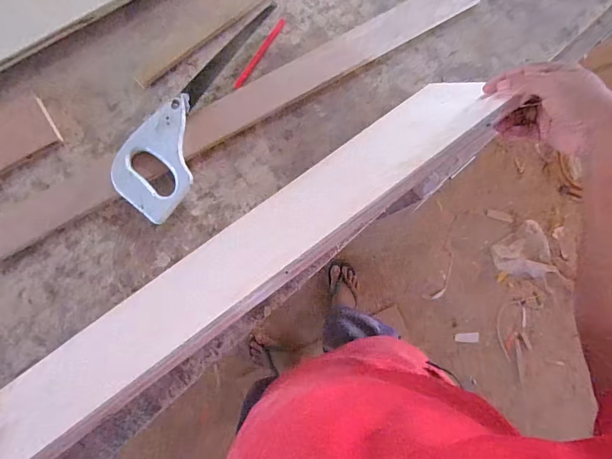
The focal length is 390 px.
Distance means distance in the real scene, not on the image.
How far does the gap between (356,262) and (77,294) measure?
986mm

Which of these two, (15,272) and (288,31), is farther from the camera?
(288,31)

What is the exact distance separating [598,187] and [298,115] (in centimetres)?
38.6

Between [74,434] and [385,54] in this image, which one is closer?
[74,434]

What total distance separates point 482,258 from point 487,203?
0.211 m

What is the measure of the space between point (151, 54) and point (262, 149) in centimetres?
21.3

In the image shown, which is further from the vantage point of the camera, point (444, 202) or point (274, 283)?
point (444, 202)

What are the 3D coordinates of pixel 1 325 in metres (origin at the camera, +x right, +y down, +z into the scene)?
(-0.410, 0.129, 0.519)

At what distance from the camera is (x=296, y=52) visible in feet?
1.971

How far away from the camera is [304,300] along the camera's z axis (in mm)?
1353

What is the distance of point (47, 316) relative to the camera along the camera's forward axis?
526 millimetres

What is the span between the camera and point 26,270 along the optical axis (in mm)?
531

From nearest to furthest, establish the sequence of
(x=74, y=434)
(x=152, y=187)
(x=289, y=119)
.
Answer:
(x=74, y=434)
(x=152, y=187)
(x=289, y=119)

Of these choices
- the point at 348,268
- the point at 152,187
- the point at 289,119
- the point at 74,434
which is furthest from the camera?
the point at 348,268

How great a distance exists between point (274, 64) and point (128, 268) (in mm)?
375

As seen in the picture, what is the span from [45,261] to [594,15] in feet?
3.117

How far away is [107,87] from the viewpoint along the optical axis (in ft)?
1.829

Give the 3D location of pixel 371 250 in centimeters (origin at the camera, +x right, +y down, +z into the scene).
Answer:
(23.9, 7.7, 140.4)

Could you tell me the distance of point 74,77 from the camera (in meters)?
0.555

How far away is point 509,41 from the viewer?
64.1cm

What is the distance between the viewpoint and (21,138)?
1.770 ft

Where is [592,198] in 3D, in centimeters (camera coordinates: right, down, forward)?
(28.4, -3.0, 38.2)

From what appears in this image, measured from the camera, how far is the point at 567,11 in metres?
0.654
